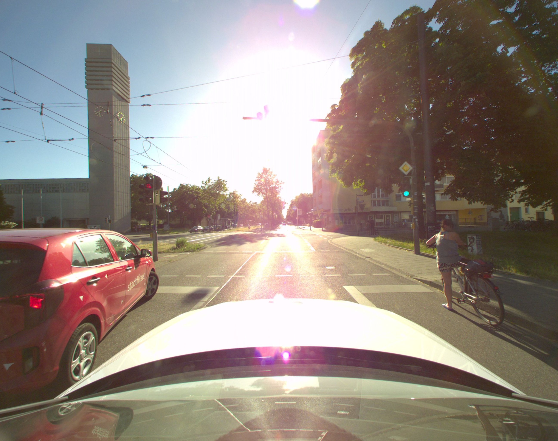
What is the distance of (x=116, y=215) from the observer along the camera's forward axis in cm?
4441

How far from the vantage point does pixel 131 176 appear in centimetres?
6059

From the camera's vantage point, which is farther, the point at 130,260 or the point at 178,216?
the point at 178,216

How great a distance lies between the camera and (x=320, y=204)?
144ft

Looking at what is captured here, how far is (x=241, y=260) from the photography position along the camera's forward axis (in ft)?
27.7

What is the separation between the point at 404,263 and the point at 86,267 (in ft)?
26.0

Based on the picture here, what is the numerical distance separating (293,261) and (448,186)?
26.0 ft

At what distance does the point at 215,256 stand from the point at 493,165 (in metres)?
12.5

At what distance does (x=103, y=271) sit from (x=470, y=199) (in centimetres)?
1186

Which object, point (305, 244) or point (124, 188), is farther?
point (124, 188)

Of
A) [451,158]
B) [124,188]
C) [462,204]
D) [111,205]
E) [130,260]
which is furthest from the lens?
[124,188]

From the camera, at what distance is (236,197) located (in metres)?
61.9

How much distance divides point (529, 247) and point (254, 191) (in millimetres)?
42954

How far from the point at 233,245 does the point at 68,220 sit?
226 feet

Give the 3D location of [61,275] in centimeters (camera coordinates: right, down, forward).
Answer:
(-195, 48, 183)

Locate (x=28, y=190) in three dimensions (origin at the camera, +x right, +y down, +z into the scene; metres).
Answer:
(-69.03, -7.57, 56.55)

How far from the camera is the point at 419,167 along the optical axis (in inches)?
518

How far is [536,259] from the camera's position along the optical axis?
6.23 metres

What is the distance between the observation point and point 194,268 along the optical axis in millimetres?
7093

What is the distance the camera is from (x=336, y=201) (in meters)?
38.9

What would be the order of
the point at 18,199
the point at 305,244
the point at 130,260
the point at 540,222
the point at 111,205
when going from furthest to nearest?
1. the point at 18,199
2. the point at 111,205
3. the point at 540,222
4. the point at 305,244
5. the point at 130,260

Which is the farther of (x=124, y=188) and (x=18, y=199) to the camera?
(x=18, y=199)

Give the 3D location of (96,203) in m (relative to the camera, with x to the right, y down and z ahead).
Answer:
(-38.96, -3.19, 43.55)
